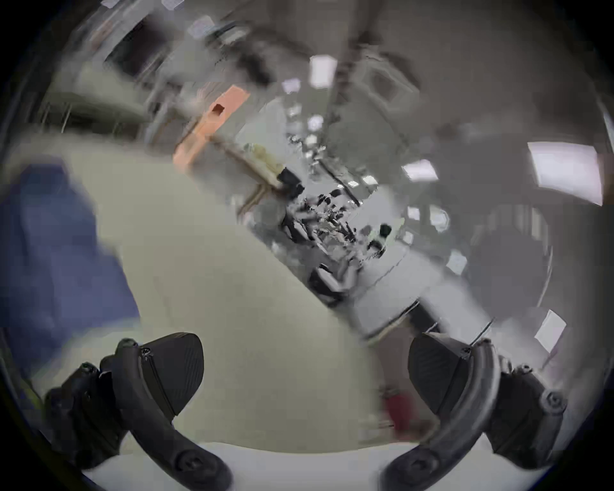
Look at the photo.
(1) Of the surface at 363,319 and the surface at 405,183, which is a longer way from the camera?
(A) the surface at 405,183
(B) the surface at 363,319
Solution: A
(2) Of the surface at 317,341 and the surface at 176,315, which is a longer way from the camera?
(A) the surface at 317,341
(B) the surface at 176,315
Solution: A
(3) Of the surface at 326,302 and the surface at 172,113, which is a longer way from the camera?
(A) the surface at 326,302
(B) the surface at 172,113
Solution: A
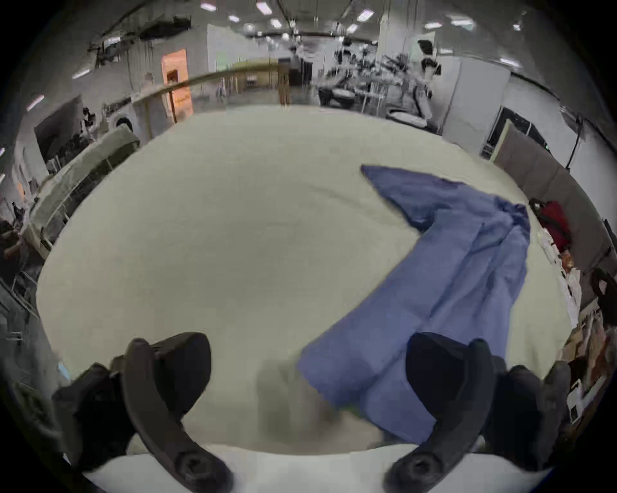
(4) Of the surface at 221,113 and the surface at 298,159, which is a longer way from the camera?
(A) the surface at 298,159
(B) the surface at 221,113
Solution: B
(5) Of the surface at 400,242 and the surface at 199,307, which is a longer way from the camera?
(A) the surface at 199,307
(B) the surface at 400,242
Solution: B
(6) Of the surface at 367,96 and the surface at 338,246, which is a longer way from the camera?
(A) the surface at 338,246
(B) the surface at 367,96
Solution: B
